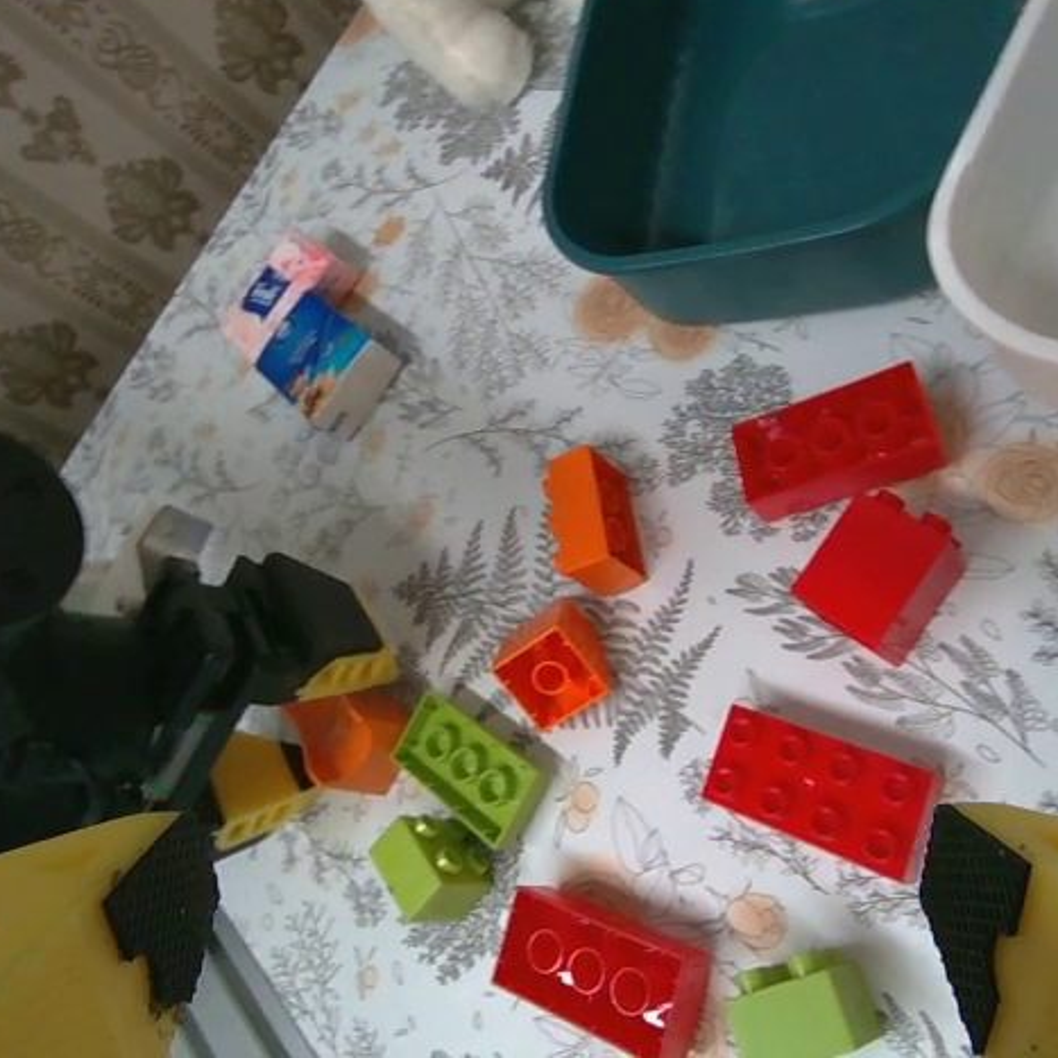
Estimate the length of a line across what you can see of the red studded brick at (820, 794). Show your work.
Actual size: about 3.2 cm
Edge pixels: (804, 844), (839, 739)
Size in pixels = sqrt((839 - 804)^2 + (844 - 739)^2) = 111 px
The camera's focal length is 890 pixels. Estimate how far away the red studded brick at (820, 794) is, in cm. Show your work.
Distance from the camera = focal length * actual size / size in pixels = 890 * 3.2 / 111 = 25.7 cm
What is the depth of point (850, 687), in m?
0.283
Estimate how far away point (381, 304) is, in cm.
48.2
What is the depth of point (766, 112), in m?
0.381
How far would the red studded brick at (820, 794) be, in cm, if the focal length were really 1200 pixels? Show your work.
Distance from the camera = focal length * actual size / size in pixels = 1200 * 3.2 / 111 = 34.6 cm
